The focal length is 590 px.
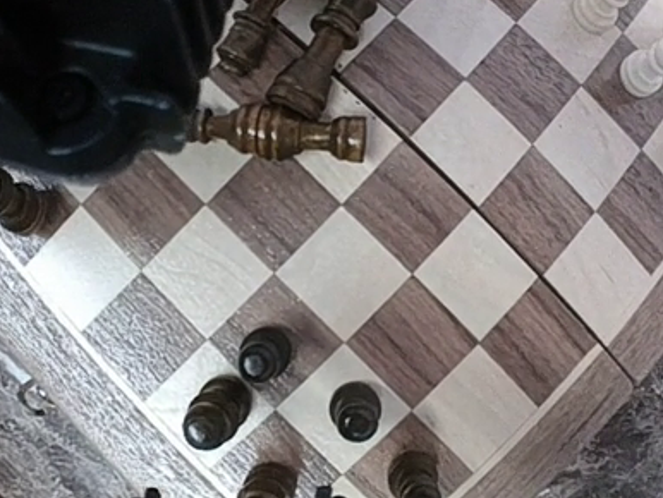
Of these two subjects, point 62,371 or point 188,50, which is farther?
point 62,371

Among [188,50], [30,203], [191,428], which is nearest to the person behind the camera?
[188,50]

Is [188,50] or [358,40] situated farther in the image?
[358,40]

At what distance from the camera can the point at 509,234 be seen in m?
0.182

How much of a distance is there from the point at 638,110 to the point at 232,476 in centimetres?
18.4

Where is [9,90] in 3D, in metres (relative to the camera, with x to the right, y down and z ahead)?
(-0.026, -0.013, 0.042)

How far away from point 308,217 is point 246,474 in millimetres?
84

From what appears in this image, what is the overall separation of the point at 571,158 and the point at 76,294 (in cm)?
16.9

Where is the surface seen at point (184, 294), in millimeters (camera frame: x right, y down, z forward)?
(-46, 14, 180)

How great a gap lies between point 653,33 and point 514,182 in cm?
8.5

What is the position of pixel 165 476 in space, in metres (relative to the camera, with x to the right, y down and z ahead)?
(-0.052, 0.075, 0.178)

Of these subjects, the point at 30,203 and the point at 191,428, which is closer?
the point at 191,428

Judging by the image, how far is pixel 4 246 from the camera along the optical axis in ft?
0.589

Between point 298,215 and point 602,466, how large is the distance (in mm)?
153

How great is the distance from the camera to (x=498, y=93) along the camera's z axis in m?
0.185

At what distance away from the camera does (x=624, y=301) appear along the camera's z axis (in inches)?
7.19

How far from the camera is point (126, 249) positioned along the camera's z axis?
0.592 ft

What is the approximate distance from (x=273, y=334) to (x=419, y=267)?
0.161 feet

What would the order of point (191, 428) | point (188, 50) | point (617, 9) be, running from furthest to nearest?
point (617, 9) → point (191, 428) → point (188, 50)

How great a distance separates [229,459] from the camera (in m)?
0.178

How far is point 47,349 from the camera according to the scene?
17.9 centimetres

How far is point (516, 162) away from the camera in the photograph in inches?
7.23

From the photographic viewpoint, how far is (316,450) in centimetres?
17.9
